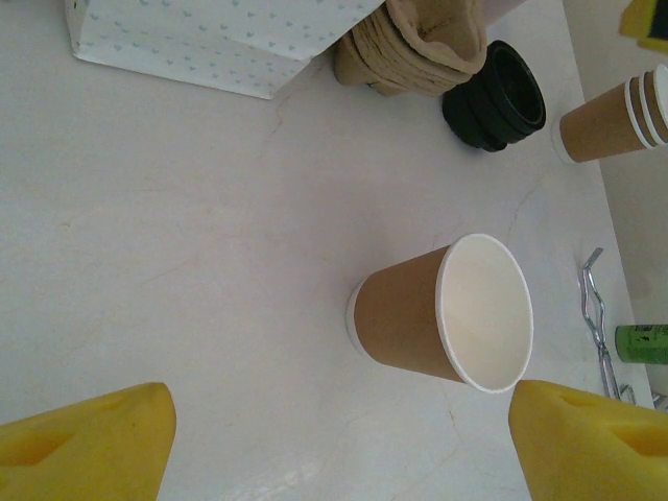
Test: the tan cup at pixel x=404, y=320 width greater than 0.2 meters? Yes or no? no
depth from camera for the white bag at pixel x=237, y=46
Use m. 0.211
